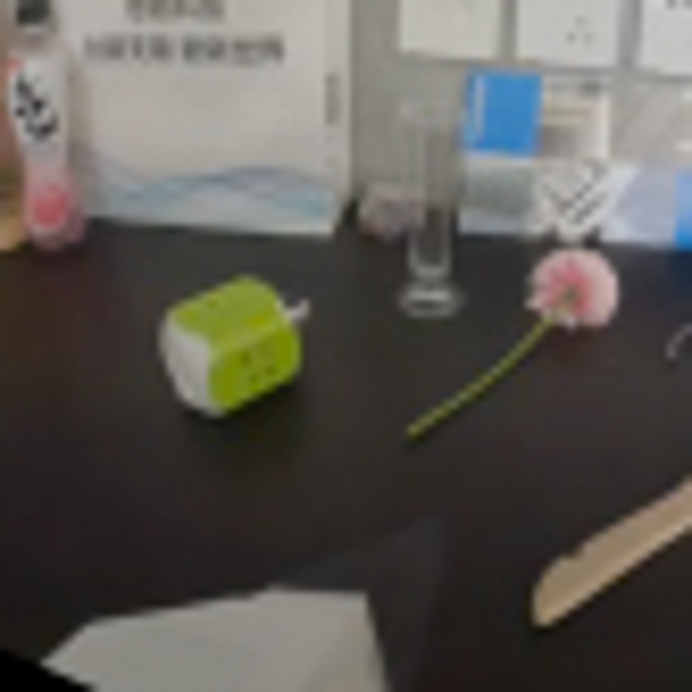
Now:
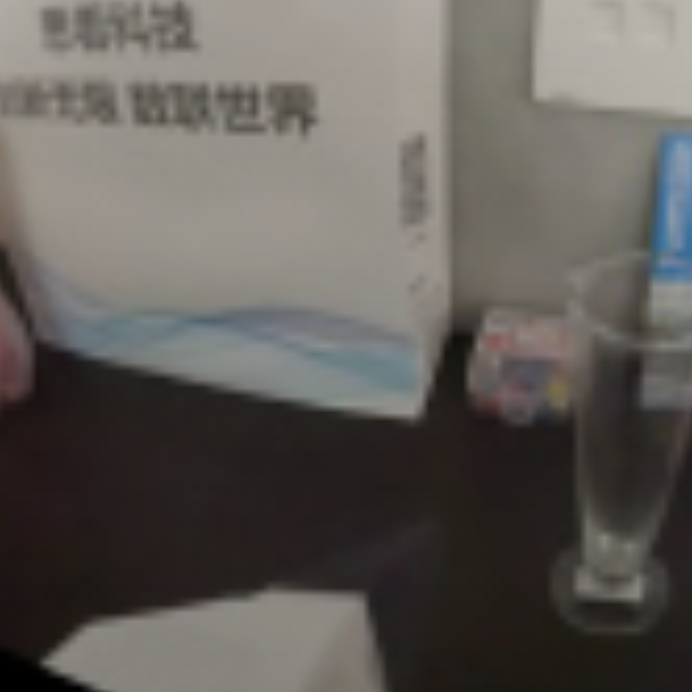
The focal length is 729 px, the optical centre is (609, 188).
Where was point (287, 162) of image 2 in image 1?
[269, 80]
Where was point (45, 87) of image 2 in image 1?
[125, 40]
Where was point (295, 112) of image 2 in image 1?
[274, 51]
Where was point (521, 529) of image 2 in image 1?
[385, 279]
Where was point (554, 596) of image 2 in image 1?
[396, 301]
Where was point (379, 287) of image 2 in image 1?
[311, 149]
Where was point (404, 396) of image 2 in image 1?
[323, 219]
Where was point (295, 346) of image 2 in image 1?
[261, 191]
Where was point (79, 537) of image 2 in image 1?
[127, 295]
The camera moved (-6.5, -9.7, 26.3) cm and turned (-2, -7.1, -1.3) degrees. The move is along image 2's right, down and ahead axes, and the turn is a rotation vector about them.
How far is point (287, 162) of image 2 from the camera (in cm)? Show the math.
Same point in image 1: (269, 80)
Lens distortion: too large to triangulate
Depth by eye ≈ 27.1 cm
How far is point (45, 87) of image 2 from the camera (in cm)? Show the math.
Same point in image 1: (125, 40)
Lens distortion: too large to triangulate
Depth by eye ≈ 25.3 cm
